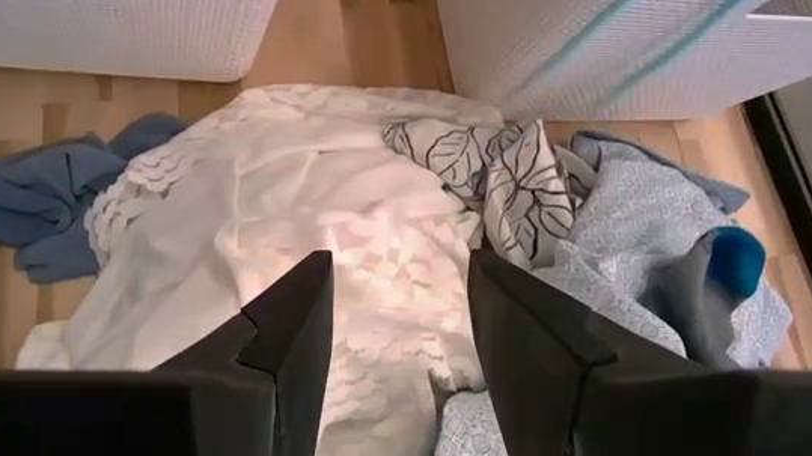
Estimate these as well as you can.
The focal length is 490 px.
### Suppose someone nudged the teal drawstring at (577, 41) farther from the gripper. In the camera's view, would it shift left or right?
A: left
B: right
B

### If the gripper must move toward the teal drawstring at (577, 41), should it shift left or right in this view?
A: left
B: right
B

